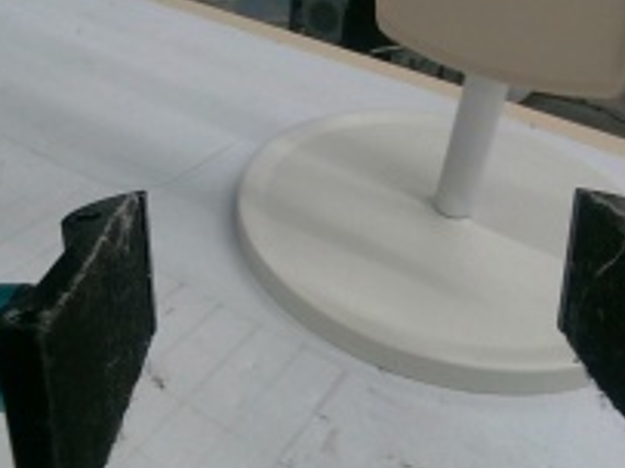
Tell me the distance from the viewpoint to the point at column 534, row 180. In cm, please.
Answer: 36.1 cm
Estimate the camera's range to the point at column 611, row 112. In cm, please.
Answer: 207.9 cm
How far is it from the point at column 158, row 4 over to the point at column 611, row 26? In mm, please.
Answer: 408 mm
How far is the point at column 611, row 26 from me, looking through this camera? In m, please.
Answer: 0.242 m
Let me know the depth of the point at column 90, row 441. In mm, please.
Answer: 74 mm
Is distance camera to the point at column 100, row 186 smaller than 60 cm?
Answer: yes
